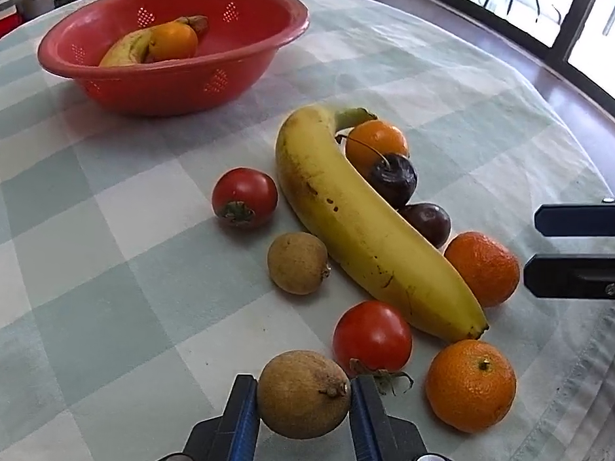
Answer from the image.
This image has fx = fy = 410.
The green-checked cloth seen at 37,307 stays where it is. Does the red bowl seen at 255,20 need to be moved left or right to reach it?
Left.
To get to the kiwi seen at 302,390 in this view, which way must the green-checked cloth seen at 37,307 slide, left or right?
Right.
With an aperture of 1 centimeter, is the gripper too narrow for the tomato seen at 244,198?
Yes.
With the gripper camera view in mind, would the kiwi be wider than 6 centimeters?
No.
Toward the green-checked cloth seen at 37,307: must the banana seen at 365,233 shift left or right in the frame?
Left.
